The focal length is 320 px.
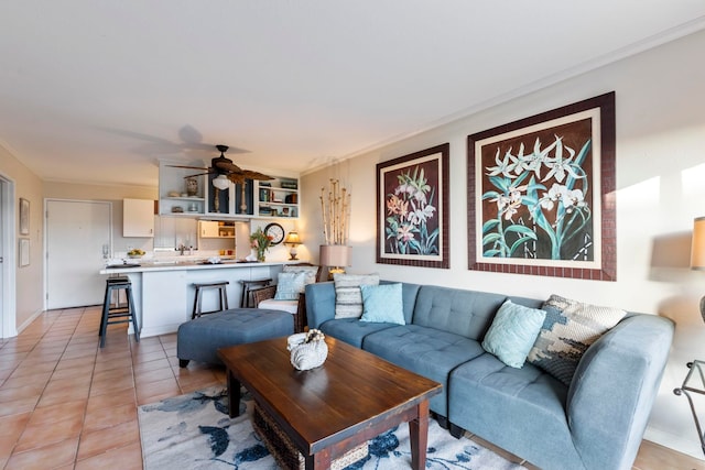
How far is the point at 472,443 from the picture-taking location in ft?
6.35

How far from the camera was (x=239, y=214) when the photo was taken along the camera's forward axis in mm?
5137

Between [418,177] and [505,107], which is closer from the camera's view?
[505,107]

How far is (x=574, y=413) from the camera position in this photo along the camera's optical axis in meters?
1.51

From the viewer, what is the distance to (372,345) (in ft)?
8.48

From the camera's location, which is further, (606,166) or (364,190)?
(364,190)

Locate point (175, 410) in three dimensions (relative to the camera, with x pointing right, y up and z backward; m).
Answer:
(-1.25, -1.24, -2.28)

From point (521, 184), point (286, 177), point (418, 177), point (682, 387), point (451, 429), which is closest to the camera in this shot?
point (682, 387)

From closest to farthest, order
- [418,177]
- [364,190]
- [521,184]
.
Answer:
[521,184] → [418,177] → [364,190]

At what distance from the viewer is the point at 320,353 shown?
193 centimetres

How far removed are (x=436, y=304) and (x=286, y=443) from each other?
1.76 metres

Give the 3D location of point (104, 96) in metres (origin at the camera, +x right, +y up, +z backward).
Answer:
(-2.04, 1.14, -2.65)

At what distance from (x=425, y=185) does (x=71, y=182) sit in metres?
6.56

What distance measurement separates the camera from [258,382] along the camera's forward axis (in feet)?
5.67

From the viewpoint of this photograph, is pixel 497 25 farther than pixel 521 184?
No

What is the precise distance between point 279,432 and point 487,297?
183 centimetres

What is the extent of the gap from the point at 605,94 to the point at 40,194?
7938 millimetres

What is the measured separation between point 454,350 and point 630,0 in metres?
2.22

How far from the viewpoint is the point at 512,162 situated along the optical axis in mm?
2666

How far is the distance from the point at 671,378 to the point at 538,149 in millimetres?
1691

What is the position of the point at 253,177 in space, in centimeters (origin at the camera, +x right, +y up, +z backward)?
(-128, 74, -417)

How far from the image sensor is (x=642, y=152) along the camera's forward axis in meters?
2.02

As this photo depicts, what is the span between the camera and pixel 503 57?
2164 millimetres
